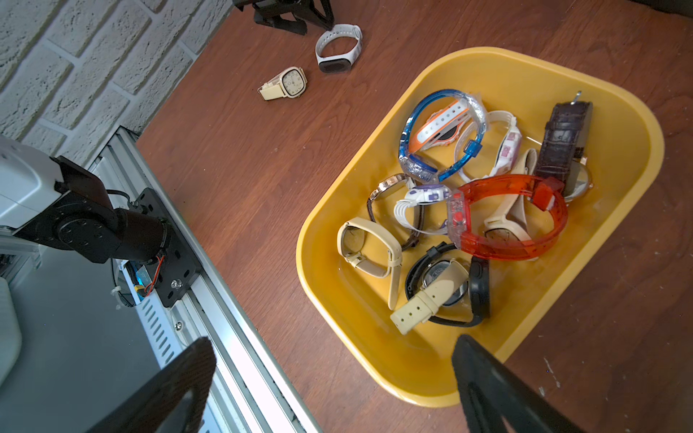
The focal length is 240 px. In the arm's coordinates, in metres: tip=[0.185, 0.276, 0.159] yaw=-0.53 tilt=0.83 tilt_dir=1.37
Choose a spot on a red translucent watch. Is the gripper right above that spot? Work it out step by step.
Red translucent watch: pixel (542, 190)
Spot straight below the gripper: (391, 320)
Error right in the image ≈ 0.121 m
Error up in the image ≈ 0.090 m
Image right, in the arm's axes = (cos(yaw), sin(yaw)) = (cos(-0.53), sin(-0.53)) = (0.863, -0.506)
Image up, in the arm's axes = (-sin(yaw), cos(yaw)) = (0.506, 0.863)
Move = error right × image right + error up × image up = 0.121 × (0.863, -0.506) + 0.090 × (0.506, 0.863) = (0.150, 0.016) m
New position = tip + move = (0.185, 0.276) + (0.150, 0.016) = (0.335, 0.292) m
Length of the move = √(0.150² + 0.016²) = 0.151 m
Lined up (within 0.02 m)? 0.151 ≥ 0.02, so no
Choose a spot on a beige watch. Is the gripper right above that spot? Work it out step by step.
Beige watch: pixel (352, 232)
Spot straight below the gripper: (391, 320)
Error right in the image ≈ -0.031 m
Error up in the image ≈ 0.078 m
Image right, in the arm's axes = (cos(yaw), sin(yaw)) = (cos(-0.53), sin(-0.53)) = (0.863, -0.506)
Image up, in the arm's axes = (-sin(yaw), cos(yaw)) = (0.506, 0.863)
Move = error right × image right + error up × image up = -0.031 × (0.863, -0.506) + 0.078 × (0.506, 0.863) = (0.013, 0.083) m
New position = tip + move = (0.185, 0.276) + (0.013, 0.083) = (0.198, 0.359) m
Length of the move = √(0.013² + 0.083²) = 0.084 m
Lined up (within 0.02 m)? 0.084 ≥ 0.02, so no
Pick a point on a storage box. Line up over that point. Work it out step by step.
Storage box: pixel (521, 84)
Spot straight below the gripper: (391, 320)
Error right in the image ≈ 0.119 m
Error up in the image ≈ 0.168 m
Image right, in the arm's axes = (cos(yaw), sin(yaw)) = (cos(-0.53), sin(-0.53)) = (0.863, -0.506)
Image up, in the arm's axes = (-sin(yaw), cos(yaw)) = (0.506, 0.863)
Move = error right × image right + error up × image up = 0.119 × (0.863, -0.506) + 0.168 × (0.506, 0.863) = (0.188, 0.085) m
New position = tip + move = (0.185, 0.276) + (0.188, 0.085) = (0.373, 0.361) m
Length of the move = √(0.188² + 0.085²) = 0.206 m
Already lined up (within 0.02 m)? 0.206 ≥ 0.02, so no
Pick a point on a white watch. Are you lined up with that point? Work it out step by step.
White watch: pixel (338, 64)
Spot straight below the gripper: (391, 320)
Error right in the image ≈ -0.051 m
Error up in the image ≈ 0.301 m
Image right, in the arm's axes = (cos(yaw), sin(yaw)) = (cos(-0.53), sin(-0.53)) = (0.863, -0.506)
Image up, in the arm's axes = (-sin(yaw), cos(yaw)) = (0.506, 0.863)
Move = error right × image right + error up × image up = -0.051 × (0.863, -0.506) + 0.301 × (0.506, 0.863) = (0.108, 0.286) m
New position = tip + move = (0.185, 0.276) + (0.108, 0.286) = (0.293, 0.562) m
Length of the move = √(0.108² + 0.286²) = 0.306 m
Lined up (within 0.02 m)? 0.306 ≥ 0.02, so no
